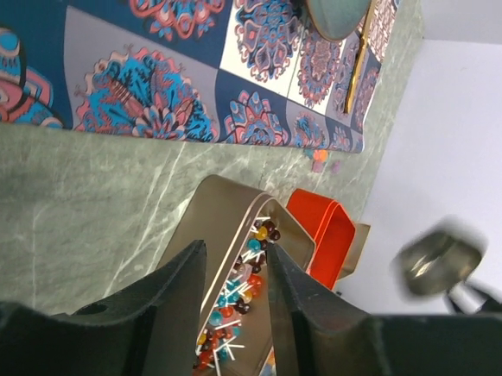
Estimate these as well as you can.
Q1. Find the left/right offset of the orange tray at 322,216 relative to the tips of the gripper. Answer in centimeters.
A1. That's 9.4 cm to the right.

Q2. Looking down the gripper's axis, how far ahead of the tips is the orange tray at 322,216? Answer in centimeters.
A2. Looks like 17.9 cm.

